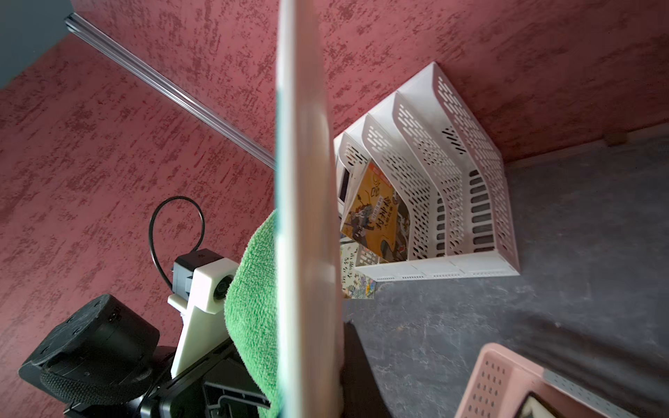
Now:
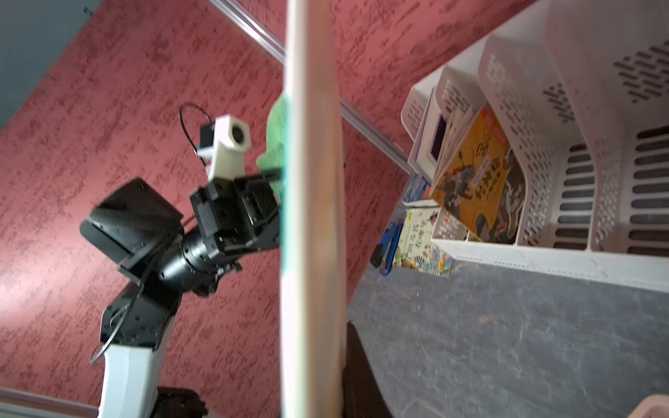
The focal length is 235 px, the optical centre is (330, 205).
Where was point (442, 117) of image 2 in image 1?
[346, 170]
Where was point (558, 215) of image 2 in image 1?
[436, 233]
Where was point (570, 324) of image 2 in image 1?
[452, 314]
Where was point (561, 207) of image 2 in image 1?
[438, 227]
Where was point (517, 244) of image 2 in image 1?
[409, 259]
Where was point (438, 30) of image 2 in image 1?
[335, 108]
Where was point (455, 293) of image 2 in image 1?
[379, 311]
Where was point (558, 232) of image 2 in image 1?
[438, 246]
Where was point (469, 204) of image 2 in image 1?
[373, 233]
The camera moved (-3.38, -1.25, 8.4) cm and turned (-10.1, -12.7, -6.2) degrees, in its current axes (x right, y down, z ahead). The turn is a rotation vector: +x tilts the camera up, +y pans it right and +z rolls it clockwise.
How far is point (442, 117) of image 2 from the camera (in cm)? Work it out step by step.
Match in image 1: (346, 170)
Lens distortion: small
With the camera's turn undone = (346, 170) rotated by (10.1, 12.7, 6.2) degrees = (408, 129)
Disparity in x = 408 − 442 = -34 px
Pixels from centre = 408 − 330 = 78 px
Depth = (focal length × move right − pixels from centre × move ahead) ÷ disparity = (235 × (-3.38) − 78 × 8.4) ÷ (-34) = (-794.3 − 655.2) ÷ (-34) = -1449.5 ÷ (-34) = 42.6 cm
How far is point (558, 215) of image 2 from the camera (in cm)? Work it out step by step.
Match in image 1: (436, 233)
Lens distortion: small
With the camera's turn undone = (436, 233) rotated by (10.1, 12.7, 6.2) degrees = (503, 208)
Disparity in x = 503 − 558 = -55 px
Pixels from centre = 503 − 330 = 173 px
Depth = (focal length × move right − pixels from centre × move ahead) ÷ disparity = (235 × (-3.38) − 173 × 8.4) ÷ (-55) = (-794.3 − 1453.2) ÷ (-55) = -2247.5 ÷ (-55) = 40.9 cm
